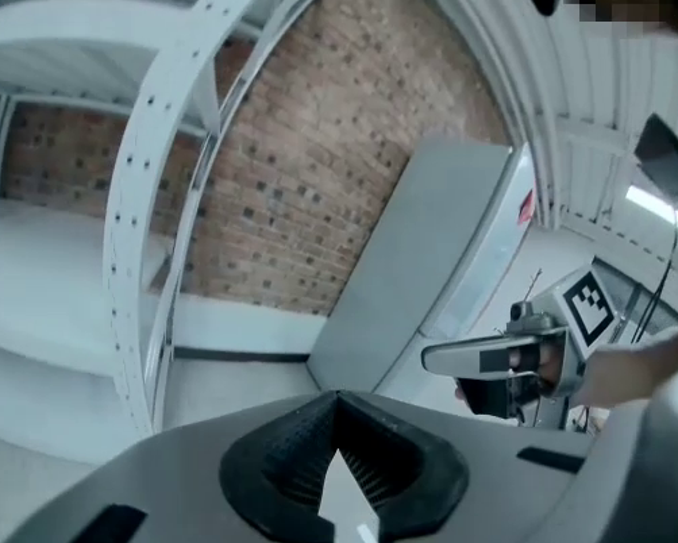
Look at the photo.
Question: What is the distance between the camera and the brick wall at pixel (288, 183)?
Answer: 0.859 m.

Question: I'm wondering how far the metal shelf rack at pixel (154, 222) is from the brick wall at pixel (288, 183).
Answer: 0.581 m.

Question: Compare the depth of the spot at (499, 158) and the spot at (461, 166). Which is farther?
Answer: The spot at (461, 166).

Question: Work out how much farther the spot at (232, 330) lies from the camera than the metal shelf rack at pixel (154, 222) does.
Answer: 0.330 m.

Question: Depth to the spot at (349, 153), please.
Answer: 0.928 m.

Question: depth from camera for the spot at (255, 397)
Answer: 0.864 m.

